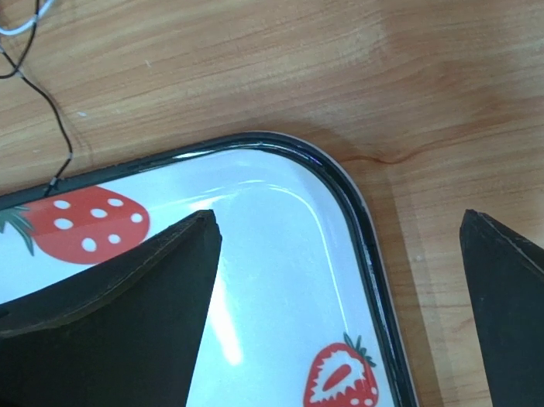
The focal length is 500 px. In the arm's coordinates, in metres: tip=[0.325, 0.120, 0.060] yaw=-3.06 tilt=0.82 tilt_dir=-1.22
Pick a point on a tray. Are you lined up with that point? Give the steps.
Tray: pixel (281, 241)
Where the gripper would land if it went straight down: (360, 209)
Gap right in the picture ~ -0.036 m
Gap up in the picture ~ -0.017 m
Picture right, in the arm's axes = (cos(yaw), sin(yaw)) = (cos(-3.06), sin(-3.06)) = (-0.997, -0.082)
Picture up, in the arm's axes = (-sin(yaw), cos(yaw)) = (0.082, -0.997)
Move = gap right * picture right + gap up * picture up = -0.036 * (-0.997, -0.082) + (-0.017) * (0.082, -0.997) = (0.034, 0.020) m
New position = tip + move = (0.325, 0.120) + (0.034, 0.020) = (0.359, 0.140) m
Distance to move = sqrt(0.034**2 + 0.020**2) = 0.039 m
Lined up (within 0.02 m)? 0.039 >= 0.02, so no
